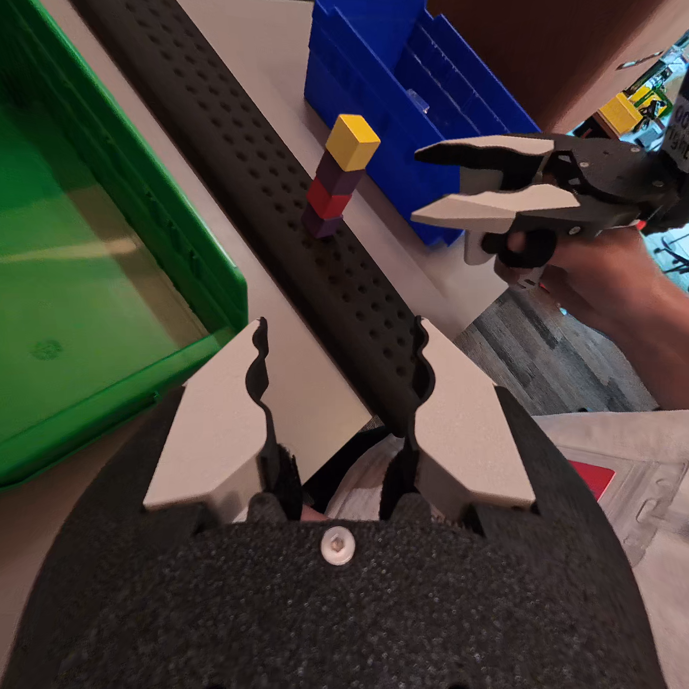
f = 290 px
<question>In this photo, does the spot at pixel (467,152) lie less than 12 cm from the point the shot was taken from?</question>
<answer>no</answer>
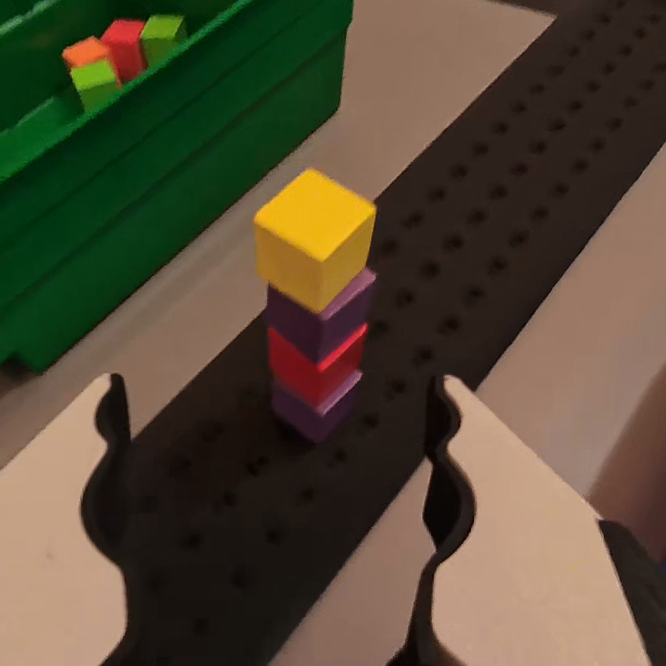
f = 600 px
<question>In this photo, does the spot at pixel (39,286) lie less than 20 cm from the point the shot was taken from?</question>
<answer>no</answer>
